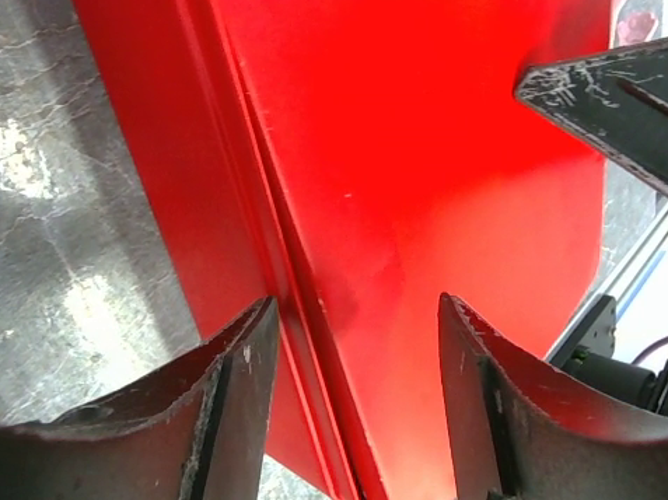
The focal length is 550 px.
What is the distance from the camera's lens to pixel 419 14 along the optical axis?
0.506ft

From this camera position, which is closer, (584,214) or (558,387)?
(558,387)

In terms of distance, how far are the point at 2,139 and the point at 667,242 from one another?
68.9 cm

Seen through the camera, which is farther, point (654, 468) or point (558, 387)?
point (558, 387)

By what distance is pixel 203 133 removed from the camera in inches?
5.25

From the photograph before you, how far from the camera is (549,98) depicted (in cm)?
19.7

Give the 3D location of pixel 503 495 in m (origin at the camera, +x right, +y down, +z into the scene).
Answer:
(0.025, 0.037, 0.081)

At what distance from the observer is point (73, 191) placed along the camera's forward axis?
16.4 centimetres

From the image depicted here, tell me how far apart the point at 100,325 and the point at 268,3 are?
0.113 metres

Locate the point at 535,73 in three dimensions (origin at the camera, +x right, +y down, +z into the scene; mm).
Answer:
(74, -65, 197)

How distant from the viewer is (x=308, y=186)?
13.5 centimetres

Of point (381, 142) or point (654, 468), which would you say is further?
point (381, 142)

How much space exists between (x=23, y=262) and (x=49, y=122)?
40 mm

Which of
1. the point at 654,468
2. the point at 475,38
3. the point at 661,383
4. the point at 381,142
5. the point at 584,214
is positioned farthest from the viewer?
the point at 661,383

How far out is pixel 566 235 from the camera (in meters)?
0.256

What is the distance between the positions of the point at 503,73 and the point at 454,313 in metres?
0.106

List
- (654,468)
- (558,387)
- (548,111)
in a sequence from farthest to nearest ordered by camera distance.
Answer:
1. (548,111)
2. (558,387)
3. (654,468)

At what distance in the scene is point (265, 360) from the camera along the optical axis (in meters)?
0.127

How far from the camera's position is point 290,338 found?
0.151 metres

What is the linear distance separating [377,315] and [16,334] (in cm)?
10.3

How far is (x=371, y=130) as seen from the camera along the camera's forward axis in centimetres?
14.8

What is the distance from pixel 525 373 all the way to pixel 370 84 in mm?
87

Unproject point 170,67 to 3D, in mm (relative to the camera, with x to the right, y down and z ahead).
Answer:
(-38, -43, 130)
